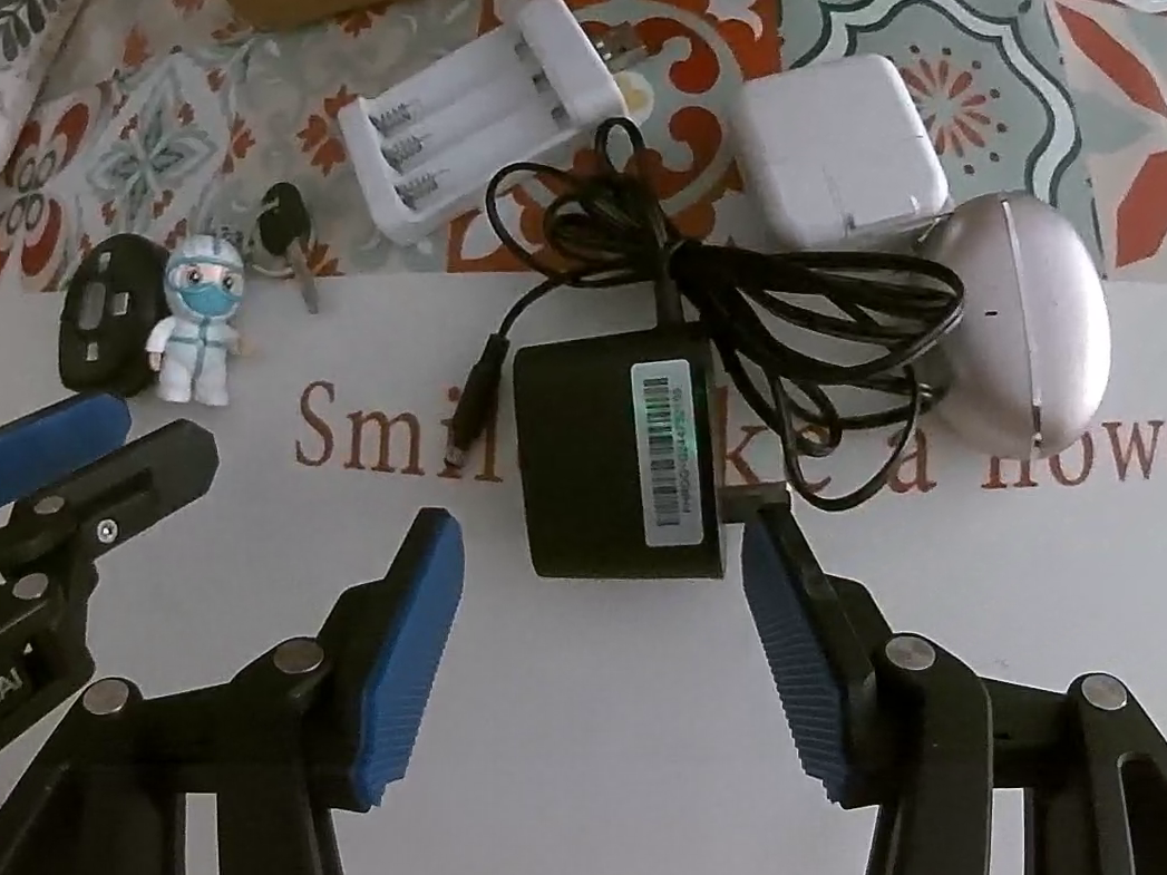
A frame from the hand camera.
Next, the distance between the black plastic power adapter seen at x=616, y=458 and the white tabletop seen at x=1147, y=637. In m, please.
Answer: ~0.159 m
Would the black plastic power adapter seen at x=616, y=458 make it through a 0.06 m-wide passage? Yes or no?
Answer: yes
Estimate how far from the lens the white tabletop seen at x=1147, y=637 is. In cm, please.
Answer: It's about 13.2 cm away.
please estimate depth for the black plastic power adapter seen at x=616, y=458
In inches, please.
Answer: Approximately 5.4 in.
